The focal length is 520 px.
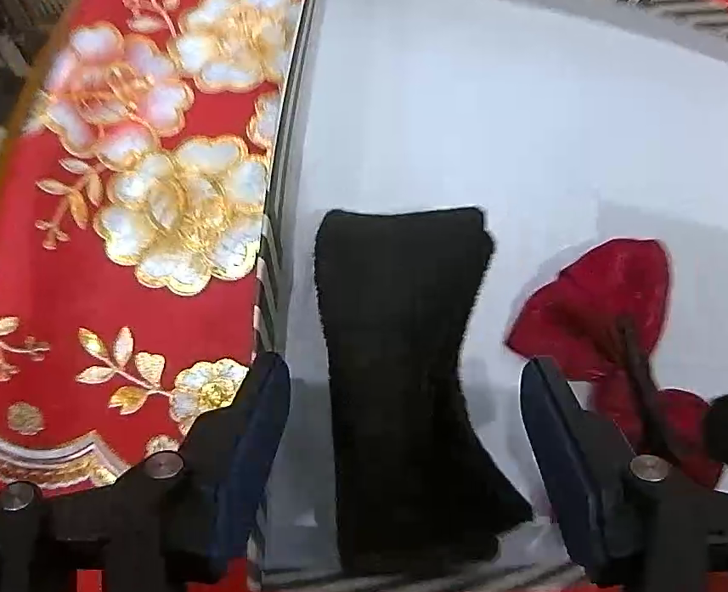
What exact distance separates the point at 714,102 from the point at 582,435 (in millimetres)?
212

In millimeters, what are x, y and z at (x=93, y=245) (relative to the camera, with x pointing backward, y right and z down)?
(-162, -93, -15)

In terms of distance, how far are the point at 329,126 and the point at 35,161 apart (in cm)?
10.9

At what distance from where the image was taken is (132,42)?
0.174 metres

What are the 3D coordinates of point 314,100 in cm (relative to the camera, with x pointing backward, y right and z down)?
(-18.1, -1.9, -7.1)

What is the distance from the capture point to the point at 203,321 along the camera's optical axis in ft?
0.542

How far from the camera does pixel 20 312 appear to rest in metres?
0.149

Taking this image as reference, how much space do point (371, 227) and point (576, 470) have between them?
85 millimetres

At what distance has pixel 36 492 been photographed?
7.3 cm

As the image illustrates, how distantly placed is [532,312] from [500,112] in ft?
0.259

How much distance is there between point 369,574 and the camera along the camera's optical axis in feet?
0.414

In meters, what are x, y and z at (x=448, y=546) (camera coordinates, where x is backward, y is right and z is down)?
(-0.127, 0.021, 0.067)

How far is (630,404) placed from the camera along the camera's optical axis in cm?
15.4

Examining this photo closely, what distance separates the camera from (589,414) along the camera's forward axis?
9.3cm

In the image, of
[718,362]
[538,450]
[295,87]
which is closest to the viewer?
[538,450]

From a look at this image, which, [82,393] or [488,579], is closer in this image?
[488,579]

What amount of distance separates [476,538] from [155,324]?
0.117 metres

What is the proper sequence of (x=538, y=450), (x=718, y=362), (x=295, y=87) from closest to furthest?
(x=538, y=450) → (x=295, y=87) → (x=718, y=362)

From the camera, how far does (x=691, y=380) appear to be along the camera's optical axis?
0.174m

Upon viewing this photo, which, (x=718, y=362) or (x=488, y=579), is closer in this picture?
(x=488, y=579)

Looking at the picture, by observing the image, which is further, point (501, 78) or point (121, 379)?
point (501, 78)

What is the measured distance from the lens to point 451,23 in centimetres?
19.3

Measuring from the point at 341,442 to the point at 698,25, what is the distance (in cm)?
24.2
